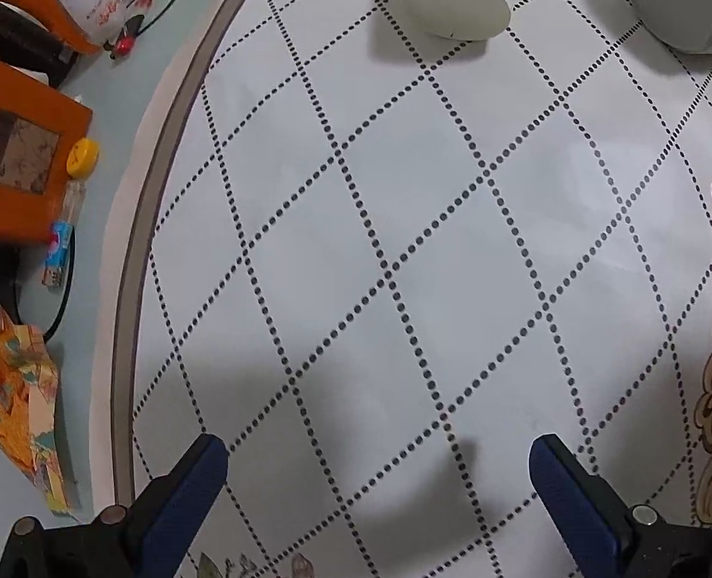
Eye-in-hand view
The distance from the camera to the surface at (x=365, y=178) is 6.4 in.
The distance from the camera to the surface at (x=518, y=532) is 5.1 in.
The distance from the camera to the surface at (x=425, y=528) is 5.5 in.
The distance from the camera to the surface at (x=503, y=350) is 5.6 in.
